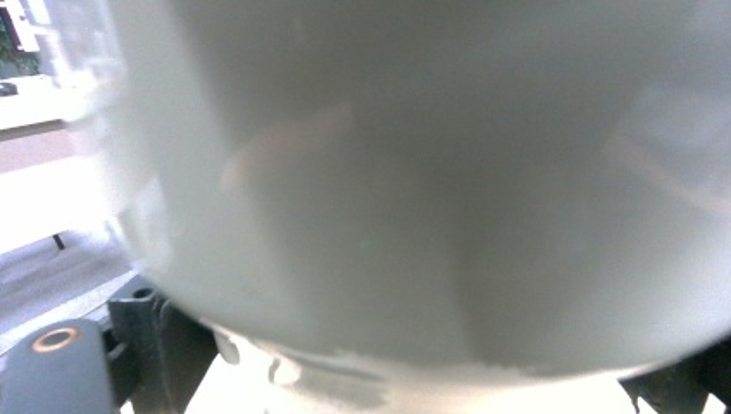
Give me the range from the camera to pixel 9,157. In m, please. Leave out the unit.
1.12
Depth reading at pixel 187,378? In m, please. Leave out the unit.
0.08
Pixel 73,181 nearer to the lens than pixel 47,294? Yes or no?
yes
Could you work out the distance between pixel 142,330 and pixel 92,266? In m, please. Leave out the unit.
2.01
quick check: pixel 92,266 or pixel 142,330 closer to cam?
pixel 142,330
